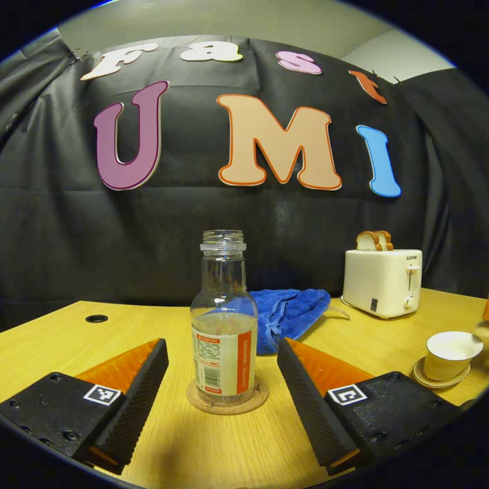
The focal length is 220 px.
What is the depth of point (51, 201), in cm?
44.8
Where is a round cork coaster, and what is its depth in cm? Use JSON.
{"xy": [259, 398], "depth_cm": 17.6}
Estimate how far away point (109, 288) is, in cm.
49.9
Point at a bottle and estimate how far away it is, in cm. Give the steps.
Pixel: (222, 306)
Endpoints: (191, 317), (257, 317)
Size in the image = 257 - 191 = 66 px
Real size ≈ 5.3 cm
Depth = focal length × real size / size in the image = 220 × 5.3 / 66 = 17.7 cm
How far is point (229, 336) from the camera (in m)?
0.16
